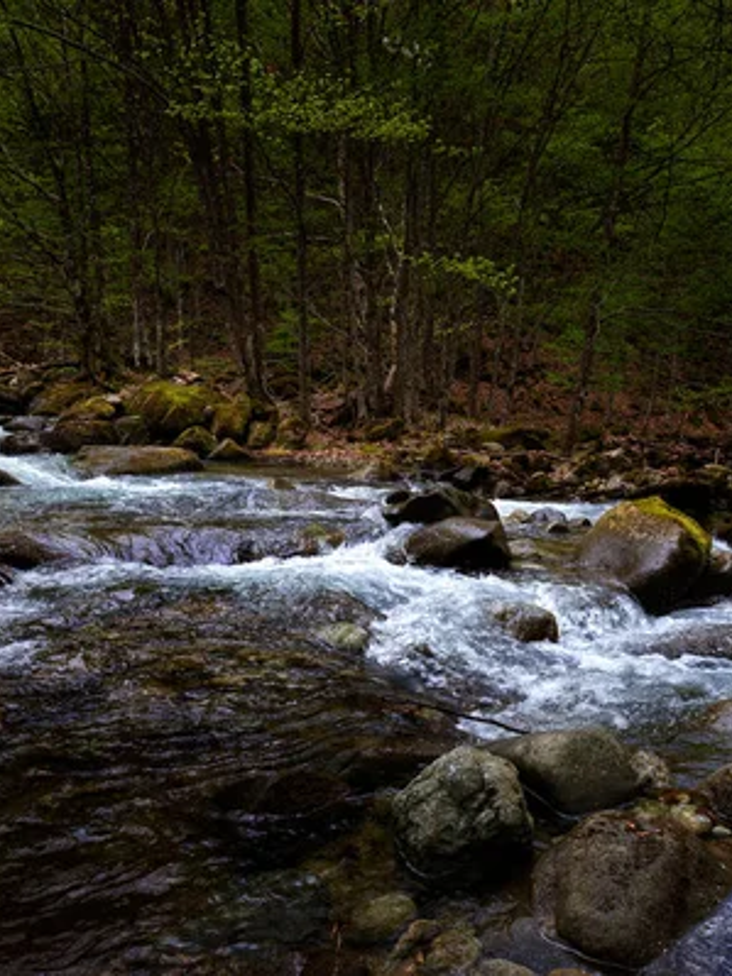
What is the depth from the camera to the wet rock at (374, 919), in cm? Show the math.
Opposite edges: (341, 930), (417, 910)
Real size parallel to the image plane ≈ 29.4 cm
Size in pixels = √((417 - 341)² + (930 - 910)²) = 79 px
Focal length ≈ 740 px
Depth = focal length × real size / size in pixels = 740 × 29.4 / 79 = 275.4 cm
